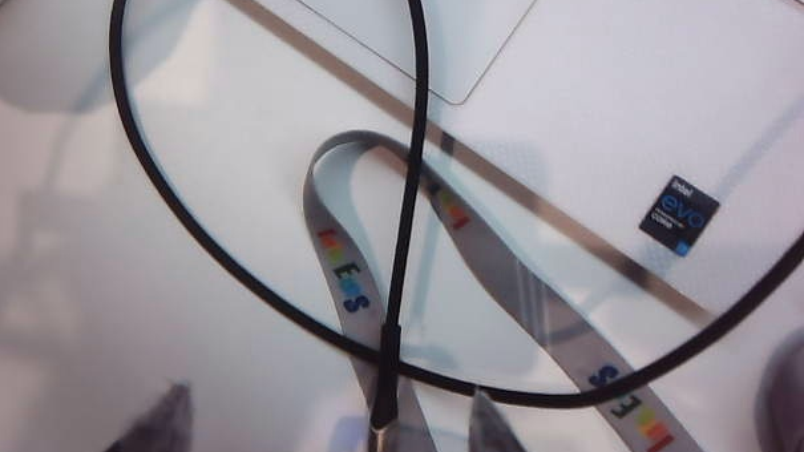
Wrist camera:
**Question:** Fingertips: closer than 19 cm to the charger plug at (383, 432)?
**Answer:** yep

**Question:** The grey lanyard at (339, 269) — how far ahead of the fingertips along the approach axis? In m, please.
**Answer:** 0.074

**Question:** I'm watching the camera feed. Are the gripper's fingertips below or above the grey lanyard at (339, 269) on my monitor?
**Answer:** below

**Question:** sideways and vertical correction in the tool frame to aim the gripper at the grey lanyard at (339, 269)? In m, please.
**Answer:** left by 0.007 and down by 0.039

